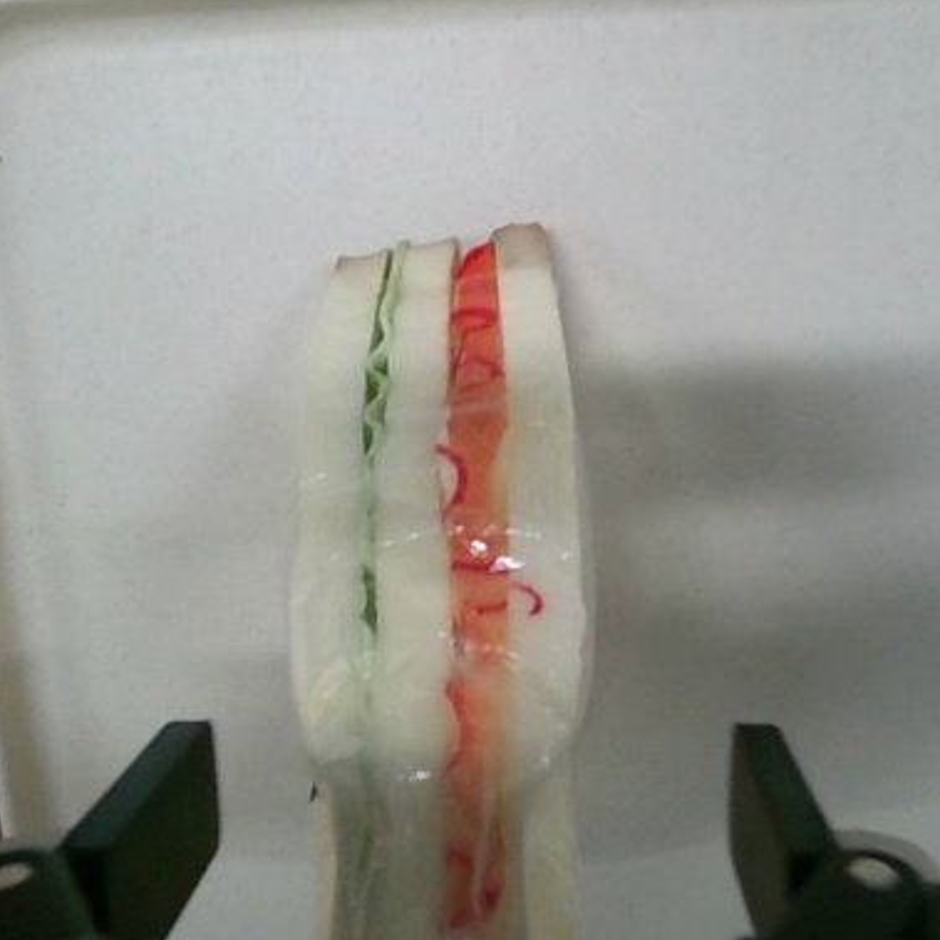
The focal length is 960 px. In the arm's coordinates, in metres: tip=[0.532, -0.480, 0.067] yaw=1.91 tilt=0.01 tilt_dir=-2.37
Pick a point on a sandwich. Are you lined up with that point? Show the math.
Sandwich: pixel (442, 621)
Where the gripper would land: (481, 745)
Error right in the picture ≈ -0.005 m
Error up in the picture ≈ 0.024 m
Picture right, in the arm's axes = (cos(yaw), sin(yaw)) = (cos(1.91), sin(1.91)) = (-0.333, 0.943)
Picture up, in the arm's axes = (-sin(yaw), cos(yaw)) = (-0.943, -0.333)
Move = error right × picture right + error up × picture up = -0.005 × (-0.333, 0.943) + 0.024 × (-0.943, -0.333) = (-0.021, -0.013) m
New position = tip + move = (0.532, -0.480) + (-0.021, -0.013) = (0.511, -0.493) m
Distance to move = √((-0.021)² + (-0.013)²) = 0.025 m
Lined up (within 0.02 m)? 0.025 ≥ 0.02, so no
